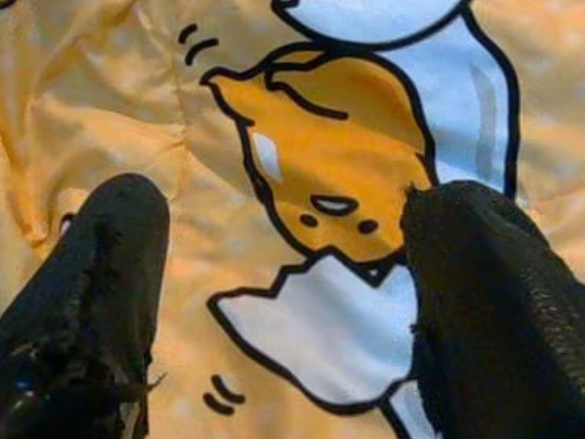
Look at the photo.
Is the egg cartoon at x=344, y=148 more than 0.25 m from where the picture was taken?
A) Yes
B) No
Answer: A) Yes
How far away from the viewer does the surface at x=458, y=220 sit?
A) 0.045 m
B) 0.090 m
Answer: B) 0.090 m
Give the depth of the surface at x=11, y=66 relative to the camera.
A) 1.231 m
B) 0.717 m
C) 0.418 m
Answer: C) 0.418 m
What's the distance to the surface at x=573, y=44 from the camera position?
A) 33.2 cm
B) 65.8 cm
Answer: A) 33.2 cm
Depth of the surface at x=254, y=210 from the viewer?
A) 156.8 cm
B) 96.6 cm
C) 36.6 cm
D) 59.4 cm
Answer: C) 36.6 cm
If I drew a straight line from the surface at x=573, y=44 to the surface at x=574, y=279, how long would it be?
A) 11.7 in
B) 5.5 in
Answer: A) 11.7 in
